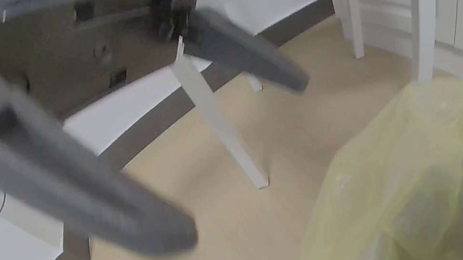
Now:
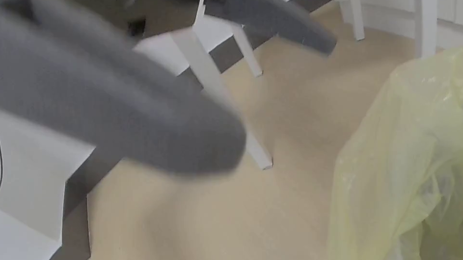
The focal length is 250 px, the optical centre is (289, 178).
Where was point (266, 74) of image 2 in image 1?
[265, 90]
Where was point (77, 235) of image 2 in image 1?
[78, 242]
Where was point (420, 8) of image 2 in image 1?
[417, 35]
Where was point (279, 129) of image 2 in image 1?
[276, 149]
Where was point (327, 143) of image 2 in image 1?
[322, 165]
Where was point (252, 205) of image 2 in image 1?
[248, 224]
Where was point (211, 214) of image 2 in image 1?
[209, 230]
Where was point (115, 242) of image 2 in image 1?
[115, 252]
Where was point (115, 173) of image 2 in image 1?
hidden
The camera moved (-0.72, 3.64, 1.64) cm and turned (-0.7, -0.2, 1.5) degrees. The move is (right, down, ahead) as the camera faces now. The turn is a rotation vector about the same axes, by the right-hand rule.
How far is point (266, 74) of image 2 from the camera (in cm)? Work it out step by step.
In image 1: (265, 90)
Lens distortion: too large to triangulate
Estimated depth ≈ 72.5 cm
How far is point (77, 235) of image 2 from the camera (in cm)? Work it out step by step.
In image 1: (78, 242)
Lens distortion: too large to triangulate
Estimated depth ≈ 57.0 cm
